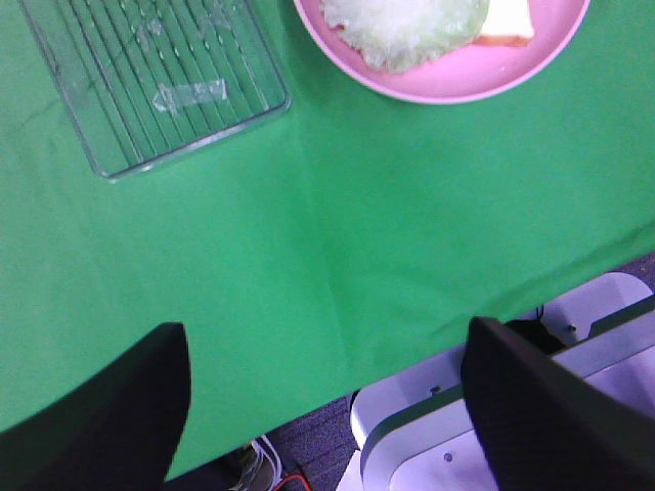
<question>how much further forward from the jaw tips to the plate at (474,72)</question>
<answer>The plate at (474,72) is 11.0 inches ahead.</answer>
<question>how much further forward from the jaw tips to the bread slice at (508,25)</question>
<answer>The bread slice at (508,25) is 11.0 inches ahead.</answer>
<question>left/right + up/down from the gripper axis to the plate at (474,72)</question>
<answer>The offset is 4.4 inches to the right and 1.7 inches up.</answer>
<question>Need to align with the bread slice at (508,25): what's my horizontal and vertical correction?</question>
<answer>5.2 inches to the right and 3.0 inches up to line up with the bread slice at (508,25).</answer>
